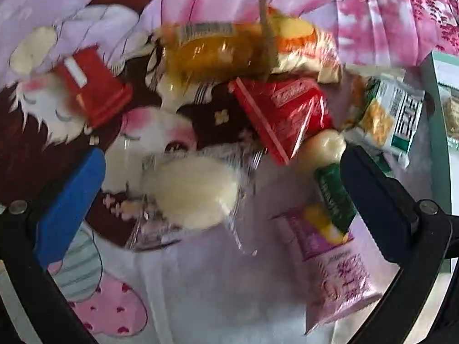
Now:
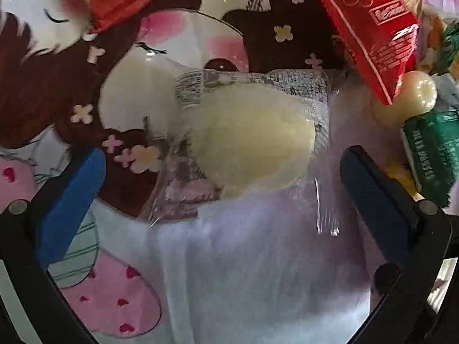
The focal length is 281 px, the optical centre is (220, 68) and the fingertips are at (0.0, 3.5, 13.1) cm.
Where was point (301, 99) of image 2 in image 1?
[229, 164]
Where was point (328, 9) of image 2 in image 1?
[240, 100]
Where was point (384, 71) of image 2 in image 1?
[284, 140]
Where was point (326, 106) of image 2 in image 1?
[249, 167]
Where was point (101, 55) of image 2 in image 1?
[97, 142]
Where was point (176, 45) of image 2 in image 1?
[147, 133]
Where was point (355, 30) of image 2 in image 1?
[262, 112]
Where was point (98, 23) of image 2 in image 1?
[92, 122]
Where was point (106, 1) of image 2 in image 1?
[95, 108]
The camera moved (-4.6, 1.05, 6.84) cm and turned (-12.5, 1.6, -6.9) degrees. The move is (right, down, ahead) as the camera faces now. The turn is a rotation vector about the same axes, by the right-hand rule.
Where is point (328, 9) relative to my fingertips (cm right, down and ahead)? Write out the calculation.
Match in image 1: (240, 100)
Lens distortion: too large to triangulate
Depth ≈ 13.6 cm
Right of the camera ≈ 5.6 cm
Down from the camera ≈ -3.1 cm
Offset = (right, down, depth) - fingertips = (5.6, -3.1, 13.6) - (0.0, 3.5, 13.1) = (5.6, -6.6, 0.5) cm
Would closing now pinch that exact spot? no
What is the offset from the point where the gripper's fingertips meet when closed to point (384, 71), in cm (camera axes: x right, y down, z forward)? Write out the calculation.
Match in image 1: (284, 140)
Lens distortion: too large to triangulate
Depth ≈ 11.9 cm
Right of the camera ≈ 7.9 cm
Down from the camera ≈ 0.1 cm
Offset = (right, down, depth) - fingertips = (7.9, 0.1, 11.9) - (0.0, 3.5, 13.1) = (7.9, -3.4, -1.2) cm
Would closing now pinch that exact spot? no
